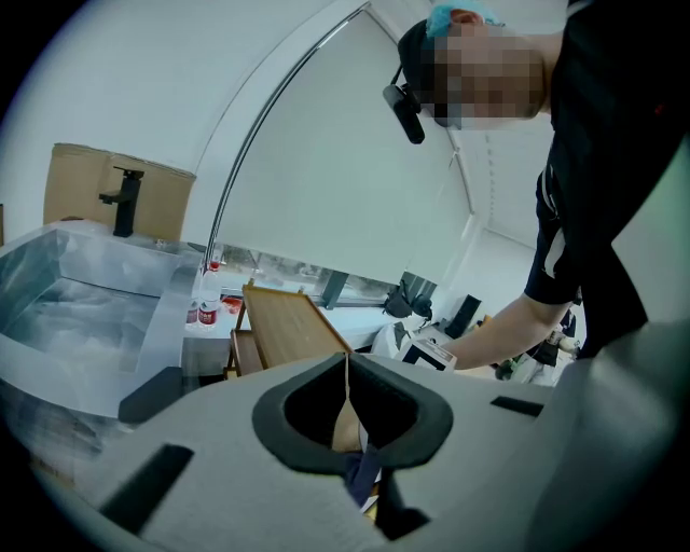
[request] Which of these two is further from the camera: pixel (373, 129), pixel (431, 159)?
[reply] pixel (431, 159)
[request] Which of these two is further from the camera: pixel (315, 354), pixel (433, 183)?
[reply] pixel (433, 183)
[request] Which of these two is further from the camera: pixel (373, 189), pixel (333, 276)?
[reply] pixel (333, 276)
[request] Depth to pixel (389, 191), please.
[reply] 115.9 cm
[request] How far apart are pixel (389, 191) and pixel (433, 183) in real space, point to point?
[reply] 79.4 cm
